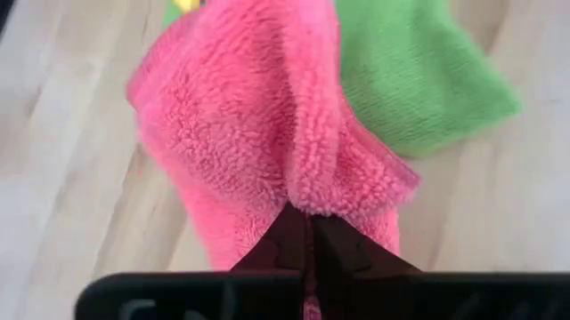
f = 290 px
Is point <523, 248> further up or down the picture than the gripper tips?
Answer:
Down.
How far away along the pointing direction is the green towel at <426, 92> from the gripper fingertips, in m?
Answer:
0.048 m.
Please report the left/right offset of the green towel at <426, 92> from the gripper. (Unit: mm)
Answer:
60 mm to the right.
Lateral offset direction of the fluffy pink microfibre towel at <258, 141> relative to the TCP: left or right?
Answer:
Left.
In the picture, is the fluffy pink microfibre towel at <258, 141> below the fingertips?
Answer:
No.
